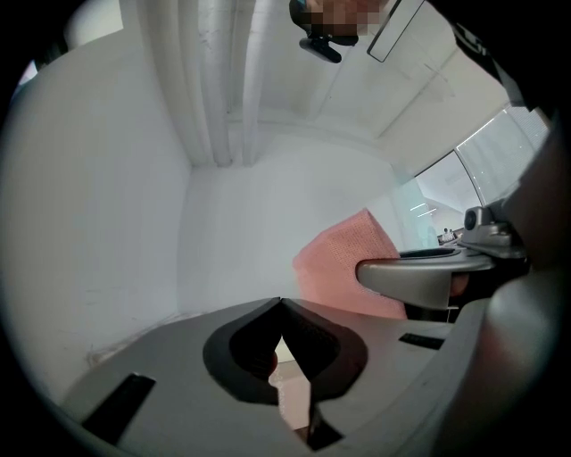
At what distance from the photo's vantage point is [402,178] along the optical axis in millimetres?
1684

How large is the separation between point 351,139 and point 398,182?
0.932 metres

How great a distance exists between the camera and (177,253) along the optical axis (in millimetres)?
805

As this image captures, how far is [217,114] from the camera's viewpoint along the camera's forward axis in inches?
23.66

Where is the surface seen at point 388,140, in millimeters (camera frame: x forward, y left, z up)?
(1832, -1856, 1576)

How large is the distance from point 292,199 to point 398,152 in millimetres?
2255

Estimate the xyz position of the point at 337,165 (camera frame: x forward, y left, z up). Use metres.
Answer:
(1.349, -0.568, 0.681)

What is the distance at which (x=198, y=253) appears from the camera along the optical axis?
2.784 feet

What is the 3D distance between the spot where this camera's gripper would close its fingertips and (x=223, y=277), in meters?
0.907

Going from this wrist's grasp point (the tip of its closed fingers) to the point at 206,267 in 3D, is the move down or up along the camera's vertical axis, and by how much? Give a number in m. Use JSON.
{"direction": "down", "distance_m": 0.226}

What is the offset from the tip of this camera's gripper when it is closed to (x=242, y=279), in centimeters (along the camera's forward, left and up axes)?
(76.3, 31.0, -31.0)

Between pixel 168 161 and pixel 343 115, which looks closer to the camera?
pixel 168 161

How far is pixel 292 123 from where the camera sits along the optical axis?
55.45 inches

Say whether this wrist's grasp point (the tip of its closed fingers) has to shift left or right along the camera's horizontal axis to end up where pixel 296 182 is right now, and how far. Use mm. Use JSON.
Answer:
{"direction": "right", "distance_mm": 88}

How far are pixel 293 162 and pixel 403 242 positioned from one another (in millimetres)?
1572

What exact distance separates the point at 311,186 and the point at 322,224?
361mm

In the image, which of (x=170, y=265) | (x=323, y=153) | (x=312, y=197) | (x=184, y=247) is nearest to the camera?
(x=170, y=265)

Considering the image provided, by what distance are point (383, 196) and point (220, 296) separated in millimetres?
1934

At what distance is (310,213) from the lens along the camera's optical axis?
1.116 m

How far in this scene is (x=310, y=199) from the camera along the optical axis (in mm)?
1149

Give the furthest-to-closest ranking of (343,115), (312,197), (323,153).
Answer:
(343,115) > (323,153) > (312,197)

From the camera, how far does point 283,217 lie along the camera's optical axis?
1054mm

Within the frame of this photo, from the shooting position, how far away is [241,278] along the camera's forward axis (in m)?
0.872

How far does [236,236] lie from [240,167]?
0.611 metres

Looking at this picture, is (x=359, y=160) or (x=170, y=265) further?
(x=359, y=160)

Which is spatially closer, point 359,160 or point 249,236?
point 249,236

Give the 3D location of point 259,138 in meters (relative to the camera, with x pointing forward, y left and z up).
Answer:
(1.223, 0.274, 0.912)
